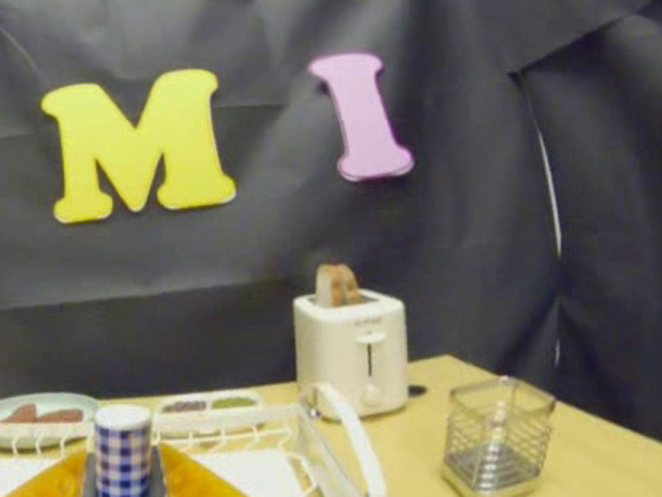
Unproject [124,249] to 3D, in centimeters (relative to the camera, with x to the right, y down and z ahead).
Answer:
(-38.1, 0.2, 90.3)

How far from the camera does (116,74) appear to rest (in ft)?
3.012

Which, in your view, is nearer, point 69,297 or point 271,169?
point 69,297

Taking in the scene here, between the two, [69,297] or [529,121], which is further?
[529,121]

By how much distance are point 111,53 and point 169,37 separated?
0.419 feet

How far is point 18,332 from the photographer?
2.713 ft

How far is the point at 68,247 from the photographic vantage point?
870 mm

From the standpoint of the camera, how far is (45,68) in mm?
873

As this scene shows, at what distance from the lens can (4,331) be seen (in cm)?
81.8

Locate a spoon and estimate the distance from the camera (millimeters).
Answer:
[122, 492], 101 millimeters

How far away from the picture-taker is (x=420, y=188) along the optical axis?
108.4cm

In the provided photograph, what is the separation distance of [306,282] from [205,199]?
265mm

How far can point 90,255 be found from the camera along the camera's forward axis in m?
0.882

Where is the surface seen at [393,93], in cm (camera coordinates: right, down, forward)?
(15.6, -36.9, 107.1)

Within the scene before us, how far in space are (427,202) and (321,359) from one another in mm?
532

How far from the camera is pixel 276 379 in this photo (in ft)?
3.175

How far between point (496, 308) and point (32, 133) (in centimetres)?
105.5

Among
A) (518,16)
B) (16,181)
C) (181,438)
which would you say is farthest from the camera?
(518,16)
